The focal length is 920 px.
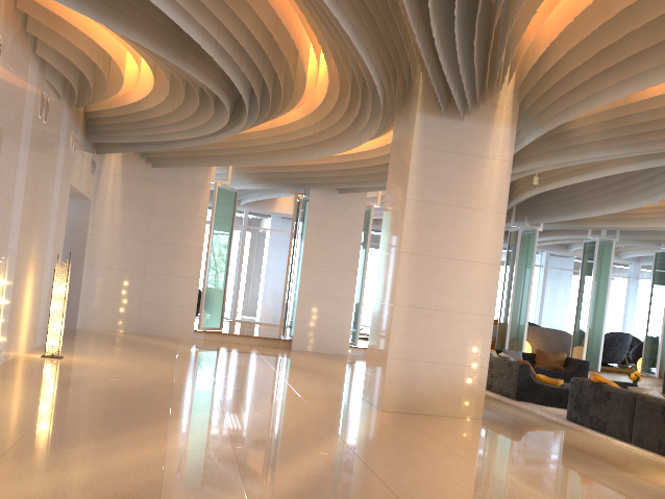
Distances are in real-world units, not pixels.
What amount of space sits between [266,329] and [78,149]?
29.3ft

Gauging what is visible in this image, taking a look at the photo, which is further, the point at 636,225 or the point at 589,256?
the point at 589,256

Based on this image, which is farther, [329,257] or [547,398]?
[329,257]

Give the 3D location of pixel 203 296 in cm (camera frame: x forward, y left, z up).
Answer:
(2026, 274, -102)

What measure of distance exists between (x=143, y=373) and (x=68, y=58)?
416 centimetres

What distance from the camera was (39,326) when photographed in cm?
1420

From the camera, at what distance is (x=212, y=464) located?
6546 mm

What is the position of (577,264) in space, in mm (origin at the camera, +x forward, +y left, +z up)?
(29364, -7941, -453)

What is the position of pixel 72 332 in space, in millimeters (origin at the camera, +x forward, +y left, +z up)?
(18113, 4886, -1599)

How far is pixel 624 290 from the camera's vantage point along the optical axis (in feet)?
97.1

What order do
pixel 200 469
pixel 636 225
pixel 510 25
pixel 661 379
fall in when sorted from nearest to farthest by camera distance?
1. pixel 200 469
2. pixel 510 25
3. pixel 636 225
4. pixel 661 379

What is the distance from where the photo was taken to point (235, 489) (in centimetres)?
581

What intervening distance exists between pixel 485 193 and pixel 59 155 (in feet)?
22.3

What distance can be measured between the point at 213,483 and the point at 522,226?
54.6 ft

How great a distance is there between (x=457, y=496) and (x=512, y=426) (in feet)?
14.7

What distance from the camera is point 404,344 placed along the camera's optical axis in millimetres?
10785

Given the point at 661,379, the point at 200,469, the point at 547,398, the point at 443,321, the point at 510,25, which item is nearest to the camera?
the point at 200,469

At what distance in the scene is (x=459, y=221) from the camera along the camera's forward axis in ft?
35.9

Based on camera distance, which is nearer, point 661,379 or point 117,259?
point 117,259

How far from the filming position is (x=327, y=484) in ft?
20.3

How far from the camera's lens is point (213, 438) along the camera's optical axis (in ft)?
25.1

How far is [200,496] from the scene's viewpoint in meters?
5.52

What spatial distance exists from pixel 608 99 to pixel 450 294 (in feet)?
9.94
